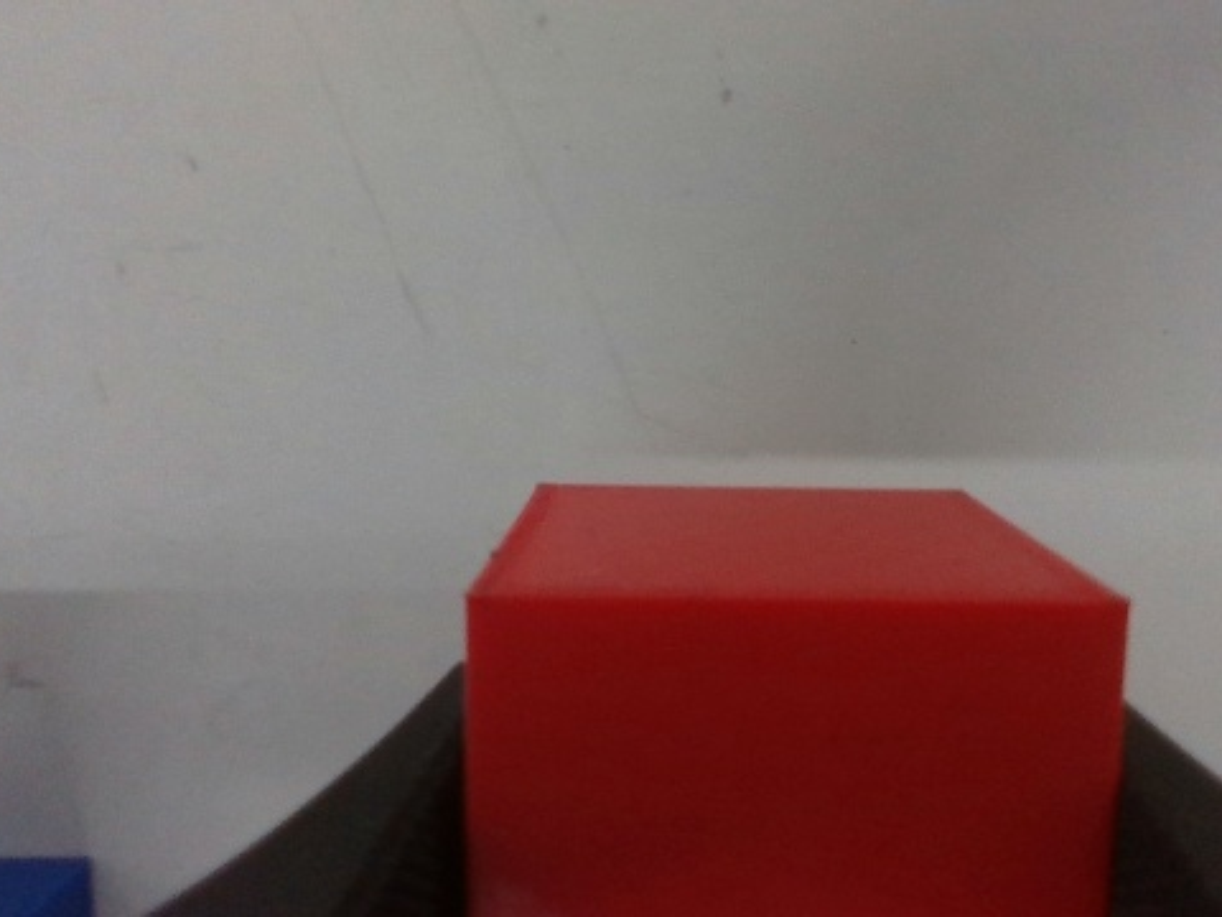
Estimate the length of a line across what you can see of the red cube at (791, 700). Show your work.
True span ≈ 5.4 cm
Edges: (467, 700), (1121, 700)
Apparent span = 1121 − 467 = 654 px
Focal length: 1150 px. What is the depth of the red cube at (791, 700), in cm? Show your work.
Distance = focal length × true span / apparent span = 1150 × 5.4 / 654 = 9.5 cm
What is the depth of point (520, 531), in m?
0.121
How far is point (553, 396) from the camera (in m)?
0.183
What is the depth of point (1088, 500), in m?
0.188
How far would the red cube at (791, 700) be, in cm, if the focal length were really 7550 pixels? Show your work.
Distance = focal length × true span / apparent span = 7550 × 5.4 / 654 = 62.3 cm
